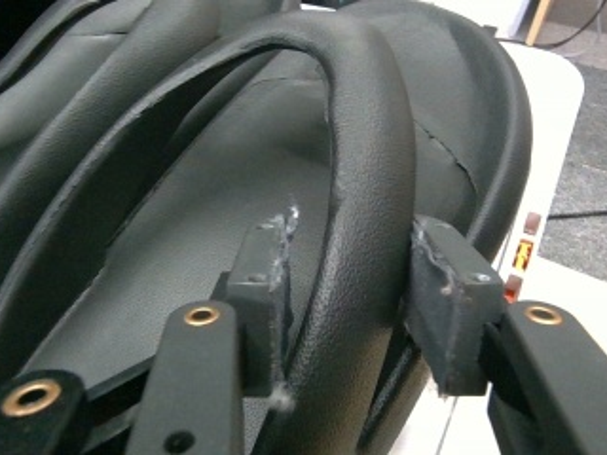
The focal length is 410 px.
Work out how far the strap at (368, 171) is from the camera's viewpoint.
3.5 inches
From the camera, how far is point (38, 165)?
5.6 inches
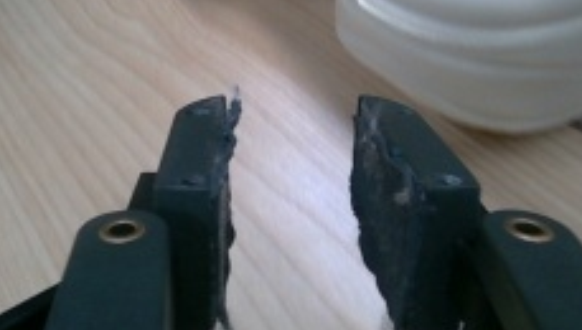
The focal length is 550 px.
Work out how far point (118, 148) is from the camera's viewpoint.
7.6 inches
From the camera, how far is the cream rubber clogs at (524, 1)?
4.9 inches
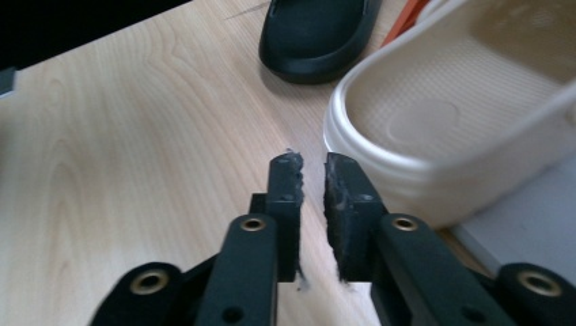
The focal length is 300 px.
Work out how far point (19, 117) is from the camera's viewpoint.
10.8 inches
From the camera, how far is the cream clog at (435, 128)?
5.6 inches
